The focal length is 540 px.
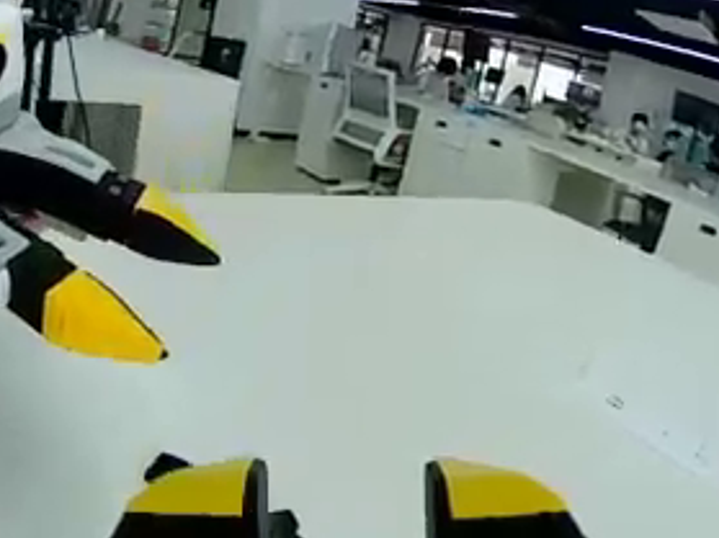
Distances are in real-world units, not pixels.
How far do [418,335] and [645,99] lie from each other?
4.974 metres

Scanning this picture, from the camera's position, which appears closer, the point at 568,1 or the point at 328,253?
the point at 328,253

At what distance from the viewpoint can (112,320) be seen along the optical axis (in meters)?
0.193

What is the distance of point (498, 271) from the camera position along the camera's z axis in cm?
62.3

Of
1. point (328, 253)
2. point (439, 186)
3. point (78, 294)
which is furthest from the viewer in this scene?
point (439, 186)

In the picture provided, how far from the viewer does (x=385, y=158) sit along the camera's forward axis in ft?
10.422

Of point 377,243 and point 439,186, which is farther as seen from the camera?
point 439,186

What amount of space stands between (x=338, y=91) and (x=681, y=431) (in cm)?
372.5

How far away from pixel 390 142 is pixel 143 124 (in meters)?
1.604

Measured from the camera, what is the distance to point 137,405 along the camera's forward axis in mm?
270

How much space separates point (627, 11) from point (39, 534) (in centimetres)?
553.2

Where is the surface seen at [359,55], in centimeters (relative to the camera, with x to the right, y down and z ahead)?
(0.1, -169.5, 410.3)

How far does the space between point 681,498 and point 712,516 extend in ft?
0.083

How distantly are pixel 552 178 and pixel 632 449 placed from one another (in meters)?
2.688

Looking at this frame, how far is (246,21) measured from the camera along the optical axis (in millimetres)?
4445

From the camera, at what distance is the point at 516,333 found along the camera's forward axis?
46.4cm

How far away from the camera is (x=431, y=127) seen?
10.247 ft

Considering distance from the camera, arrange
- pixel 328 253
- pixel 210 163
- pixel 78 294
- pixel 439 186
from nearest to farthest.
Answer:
1. pixel 78 294
2. pixel 328 253
3. pixel 210 163
4. pixel 439 186

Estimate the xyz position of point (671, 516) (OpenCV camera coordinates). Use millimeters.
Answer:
(182, 148, 259)

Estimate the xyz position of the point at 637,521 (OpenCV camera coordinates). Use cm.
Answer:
(15.4, 14.4, 25.3)

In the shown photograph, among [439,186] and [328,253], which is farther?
[439,186]

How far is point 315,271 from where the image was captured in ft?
1.637

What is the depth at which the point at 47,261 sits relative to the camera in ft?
0.609
